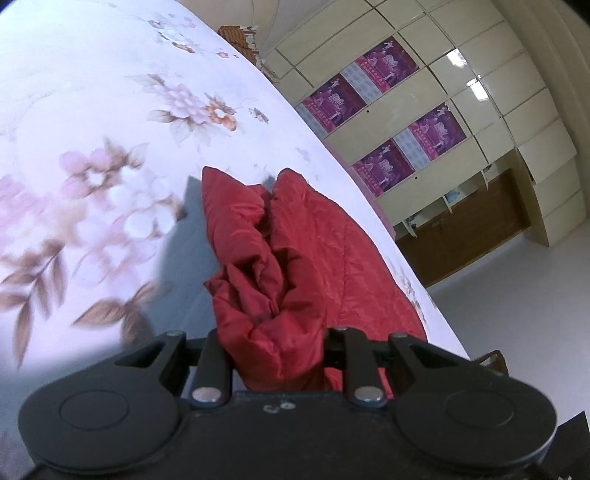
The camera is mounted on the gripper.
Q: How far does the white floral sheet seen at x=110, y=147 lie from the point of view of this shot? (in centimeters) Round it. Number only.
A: 16
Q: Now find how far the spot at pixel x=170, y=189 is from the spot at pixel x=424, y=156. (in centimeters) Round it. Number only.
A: 258
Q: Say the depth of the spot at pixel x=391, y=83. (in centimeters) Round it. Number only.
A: 200
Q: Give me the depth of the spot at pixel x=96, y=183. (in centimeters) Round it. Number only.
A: 14
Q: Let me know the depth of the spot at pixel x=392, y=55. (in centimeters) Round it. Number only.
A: 186
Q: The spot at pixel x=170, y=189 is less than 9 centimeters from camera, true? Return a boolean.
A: false
